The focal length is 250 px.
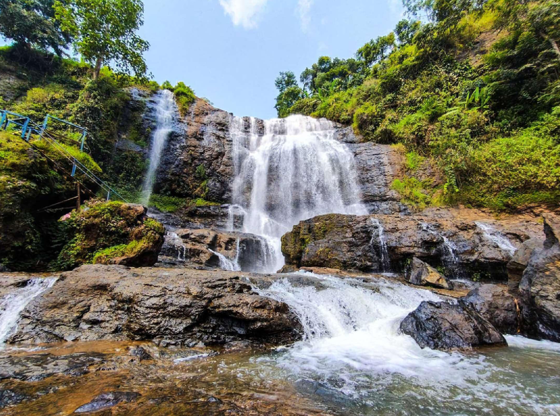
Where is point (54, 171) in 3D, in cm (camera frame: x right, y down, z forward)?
(-688, -110, 761)

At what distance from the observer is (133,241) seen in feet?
24.8

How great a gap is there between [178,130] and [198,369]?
19.5 meters

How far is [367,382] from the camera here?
9.94 feet

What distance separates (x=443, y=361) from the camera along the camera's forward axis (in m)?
3.75

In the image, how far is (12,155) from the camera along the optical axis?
6.52 metres

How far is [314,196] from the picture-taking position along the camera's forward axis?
1711 centimetres

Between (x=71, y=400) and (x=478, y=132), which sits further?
(x=478, y=132)

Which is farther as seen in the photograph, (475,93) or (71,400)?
(475,93)

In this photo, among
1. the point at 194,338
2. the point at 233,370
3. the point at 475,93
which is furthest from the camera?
the point at 475,93

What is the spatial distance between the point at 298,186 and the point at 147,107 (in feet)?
45.8

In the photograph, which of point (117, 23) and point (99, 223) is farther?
point (117, 23)

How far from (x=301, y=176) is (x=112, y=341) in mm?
15233

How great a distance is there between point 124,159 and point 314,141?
1373 cm

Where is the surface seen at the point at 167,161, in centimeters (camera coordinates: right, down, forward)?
(-819, -339, 1819)

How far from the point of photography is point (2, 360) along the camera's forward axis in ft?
9.97

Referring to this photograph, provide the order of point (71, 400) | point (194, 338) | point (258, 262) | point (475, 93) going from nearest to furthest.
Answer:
point (71, 400), point (194, 338), point (258, 262), point (475, 93)

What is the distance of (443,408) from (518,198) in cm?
1278

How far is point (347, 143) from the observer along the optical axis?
1908cm

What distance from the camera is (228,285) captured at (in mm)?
4932

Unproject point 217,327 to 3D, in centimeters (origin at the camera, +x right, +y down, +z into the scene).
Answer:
(-108, 206, 431)

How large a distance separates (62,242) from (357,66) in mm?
33248

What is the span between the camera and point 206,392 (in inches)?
97.5
